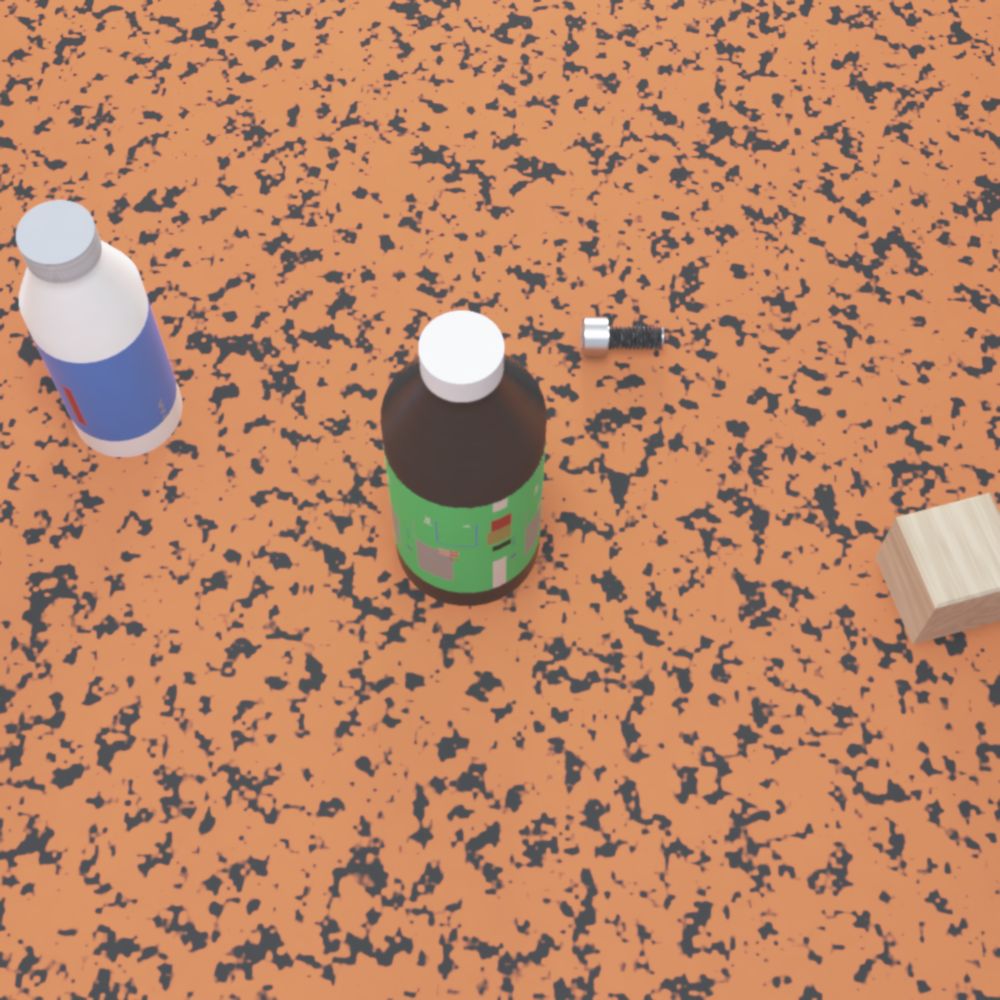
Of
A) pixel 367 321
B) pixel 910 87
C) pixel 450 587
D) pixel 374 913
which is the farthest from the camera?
pixel 910 87

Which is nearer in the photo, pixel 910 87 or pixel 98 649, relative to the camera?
pixel 98 649

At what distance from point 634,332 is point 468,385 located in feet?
0.650

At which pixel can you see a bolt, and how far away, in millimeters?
(617,337), 739 millimeters

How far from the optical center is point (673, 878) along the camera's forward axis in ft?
2.102

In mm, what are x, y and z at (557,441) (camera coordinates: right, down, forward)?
(26, -27, 730)

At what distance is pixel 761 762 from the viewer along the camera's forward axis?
662 millimetres

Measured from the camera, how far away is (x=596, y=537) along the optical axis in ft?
2.323

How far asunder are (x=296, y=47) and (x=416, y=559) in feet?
1.038

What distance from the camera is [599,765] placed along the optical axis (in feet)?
2.170

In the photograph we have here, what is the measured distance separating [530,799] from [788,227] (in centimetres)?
31.3

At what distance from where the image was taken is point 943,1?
0.849 metres

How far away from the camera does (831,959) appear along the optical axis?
62.7cm

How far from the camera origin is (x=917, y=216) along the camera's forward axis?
78.7 centimetres

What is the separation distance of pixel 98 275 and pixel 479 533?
0.591 ft

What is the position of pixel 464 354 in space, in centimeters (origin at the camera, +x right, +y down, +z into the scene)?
(-1.2, -5.1, 56.2)

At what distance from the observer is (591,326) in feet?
2.412

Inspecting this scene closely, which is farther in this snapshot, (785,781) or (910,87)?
(910,87)
